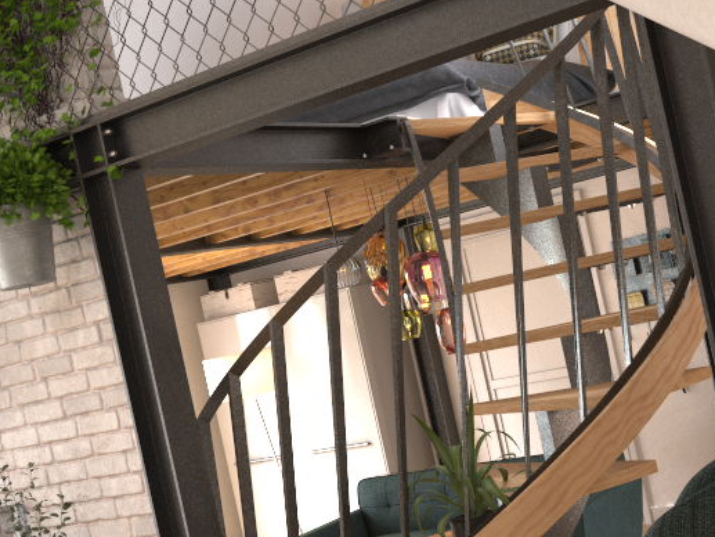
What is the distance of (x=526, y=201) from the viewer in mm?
5053

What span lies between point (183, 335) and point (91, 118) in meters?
5.95

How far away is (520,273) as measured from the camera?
12.3 feet

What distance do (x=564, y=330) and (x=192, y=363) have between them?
581 cm

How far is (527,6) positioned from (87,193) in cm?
160

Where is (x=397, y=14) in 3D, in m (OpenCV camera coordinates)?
(0.11, -0.66, 3.20)

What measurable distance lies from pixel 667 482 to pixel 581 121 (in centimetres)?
350

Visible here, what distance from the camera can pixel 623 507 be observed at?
21.2 ft

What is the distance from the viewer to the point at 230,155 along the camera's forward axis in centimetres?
435

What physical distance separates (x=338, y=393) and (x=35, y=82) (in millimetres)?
1298

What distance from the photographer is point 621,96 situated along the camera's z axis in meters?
5.08

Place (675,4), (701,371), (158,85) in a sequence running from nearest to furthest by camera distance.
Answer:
(675,4)
(701,371)
(158,85)

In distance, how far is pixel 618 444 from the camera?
371 centimetres

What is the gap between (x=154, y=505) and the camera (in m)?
3.86

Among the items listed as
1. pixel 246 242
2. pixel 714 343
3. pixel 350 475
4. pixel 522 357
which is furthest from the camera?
pixel 350 475

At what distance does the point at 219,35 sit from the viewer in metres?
8.20

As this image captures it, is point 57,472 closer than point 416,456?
Yes

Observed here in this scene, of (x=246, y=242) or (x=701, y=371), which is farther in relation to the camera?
(x=246, y=242)

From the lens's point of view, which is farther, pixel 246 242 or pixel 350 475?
pixel 350 475

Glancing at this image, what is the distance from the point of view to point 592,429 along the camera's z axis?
12.1ft

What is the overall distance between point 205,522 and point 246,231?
3500mm

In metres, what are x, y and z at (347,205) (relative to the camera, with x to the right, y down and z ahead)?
(-0.05, -0.34, 6.76)

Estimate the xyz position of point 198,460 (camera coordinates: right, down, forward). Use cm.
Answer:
(-49, 60, 386)
